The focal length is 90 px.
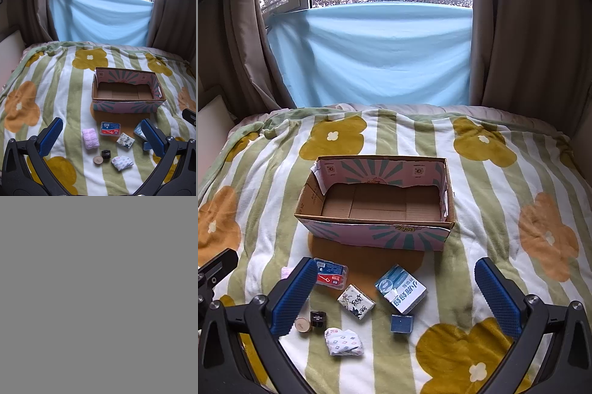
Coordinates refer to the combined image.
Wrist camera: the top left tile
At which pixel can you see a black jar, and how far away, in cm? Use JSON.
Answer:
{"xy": [106, 154], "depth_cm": 30.4}

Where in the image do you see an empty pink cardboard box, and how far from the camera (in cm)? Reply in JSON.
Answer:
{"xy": [126, 107], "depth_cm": 36.8}

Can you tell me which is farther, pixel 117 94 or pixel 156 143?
pixel 117 94

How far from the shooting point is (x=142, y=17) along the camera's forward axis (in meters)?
0.638

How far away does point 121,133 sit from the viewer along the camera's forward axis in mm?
364

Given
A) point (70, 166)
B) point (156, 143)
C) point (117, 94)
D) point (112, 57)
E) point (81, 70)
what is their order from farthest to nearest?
point (112, 57), point (81, 70), point (117, 94), point (70, 166), point (156, 143)

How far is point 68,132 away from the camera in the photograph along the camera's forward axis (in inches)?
13.87

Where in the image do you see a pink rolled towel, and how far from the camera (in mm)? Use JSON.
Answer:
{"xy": [90, 140], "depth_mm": 314}

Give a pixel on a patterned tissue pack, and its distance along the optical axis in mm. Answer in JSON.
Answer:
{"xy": [125, 140], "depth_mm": 334}

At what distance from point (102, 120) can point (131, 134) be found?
0.141m

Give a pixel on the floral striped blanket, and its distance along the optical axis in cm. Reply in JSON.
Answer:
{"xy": [57, 93], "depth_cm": 45.1}

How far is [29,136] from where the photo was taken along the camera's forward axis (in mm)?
328

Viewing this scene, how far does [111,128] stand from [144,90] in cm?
28.8

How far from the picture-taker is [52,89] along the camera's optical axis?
0.454 m

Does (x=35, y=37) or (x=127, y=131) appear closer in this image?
(x=127, y=131)

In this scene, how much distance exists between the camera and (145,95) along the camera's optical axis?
45.5 cm

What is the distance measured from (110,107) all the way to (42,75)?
1.342 ft

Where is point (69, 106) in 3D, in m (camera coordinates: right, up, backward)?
(-0.136, -0.041, -0.437)

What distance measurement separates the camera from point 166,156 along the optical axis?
0.046 metres

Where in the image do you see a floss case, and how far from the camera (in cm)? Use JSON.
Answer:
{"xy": [110, 128], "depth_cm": 34.9}

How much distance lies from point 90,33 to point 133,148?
1106 mm

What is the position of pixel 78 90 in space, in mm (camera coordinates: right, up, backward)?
(-103, 36, -478)

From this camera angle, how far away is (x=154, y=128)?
0.082m
